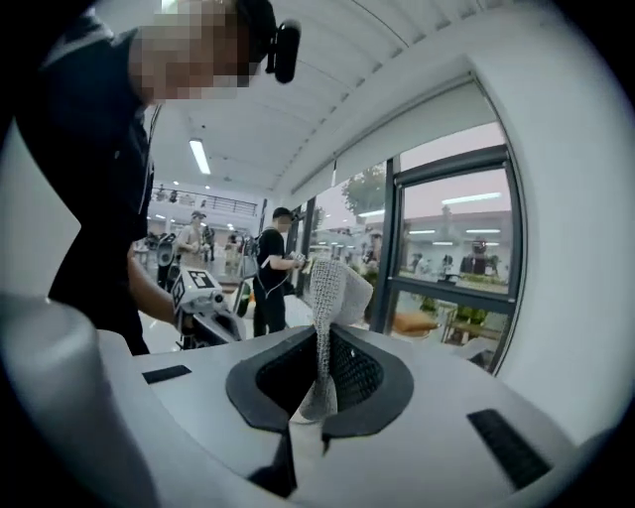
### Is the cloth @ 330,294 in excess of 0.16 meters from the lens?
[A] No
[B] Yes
[A] No

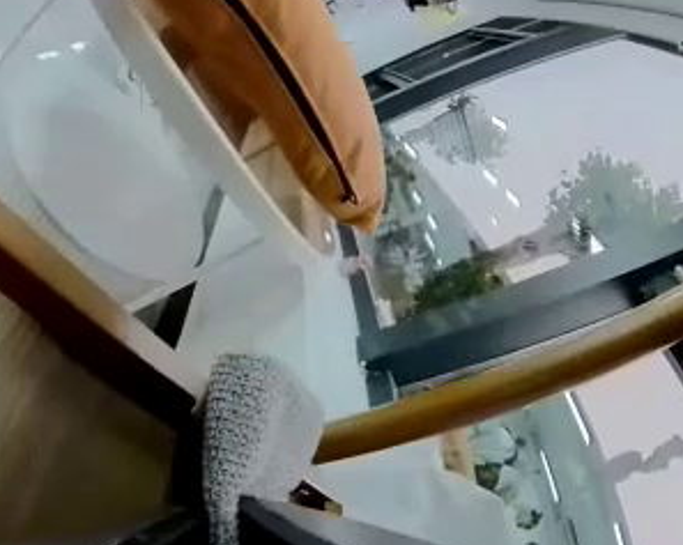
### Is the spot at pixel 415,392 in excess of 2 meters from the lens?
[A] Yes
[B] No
[B] No

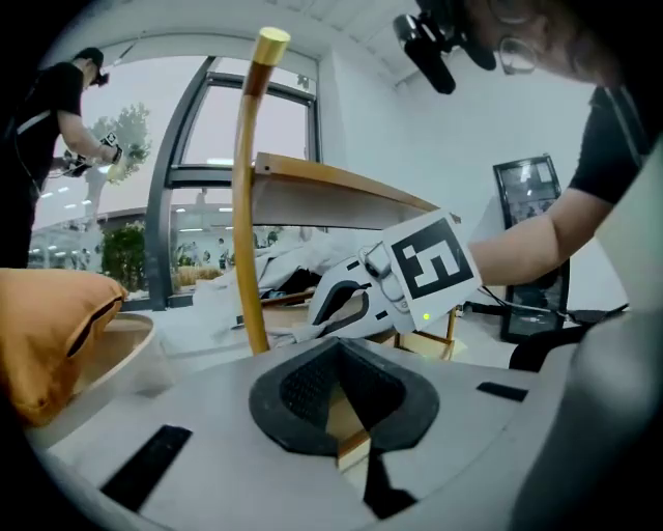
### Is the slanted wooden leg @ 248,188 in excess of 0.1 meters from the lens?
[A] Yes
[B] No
[A] Yes

